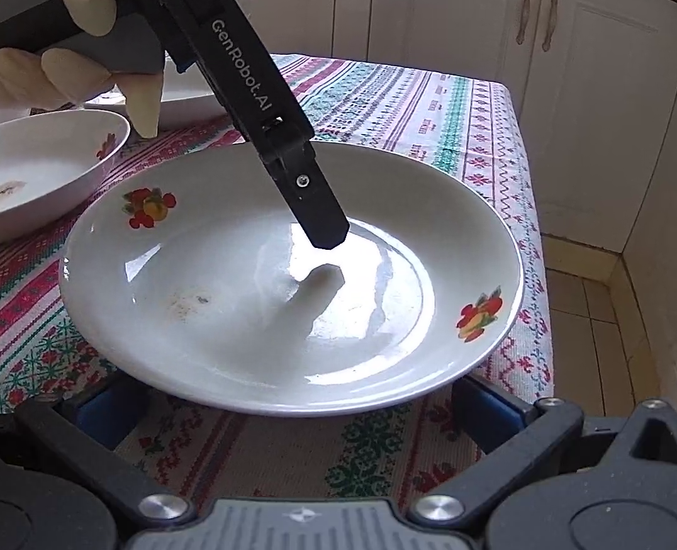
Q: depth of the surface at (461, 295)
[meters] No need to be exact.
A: Roughly 0.17 m
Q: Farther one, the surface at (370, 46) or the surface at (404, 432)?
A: The surface at (370, 46)
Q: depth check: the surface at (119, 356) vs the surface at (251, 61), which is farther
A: The surface at (251, 61)
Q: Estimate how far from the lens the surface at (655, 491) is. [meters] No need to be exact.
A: Roughly 0.05 m
